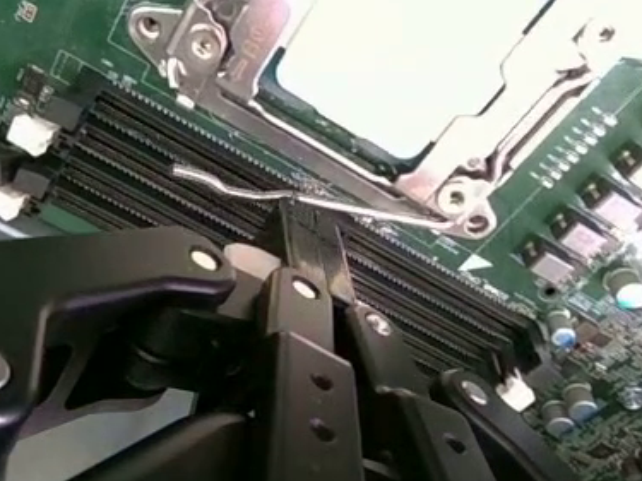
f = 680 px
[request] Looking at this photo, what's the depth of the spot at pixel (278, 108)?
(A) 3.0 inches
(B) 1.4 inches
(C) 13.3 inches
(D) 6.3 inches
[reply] (D)
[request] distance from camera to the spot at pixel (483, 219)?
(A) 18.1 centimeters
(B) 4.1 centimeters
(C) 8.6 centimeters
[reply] (A)
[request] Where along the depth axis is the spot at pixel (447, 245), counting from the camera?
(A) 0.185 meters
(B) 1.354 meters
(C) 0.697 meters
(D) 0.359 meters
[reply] (A)
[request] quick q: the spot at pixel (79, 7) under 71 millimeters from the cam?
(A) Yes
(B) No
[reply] (B)
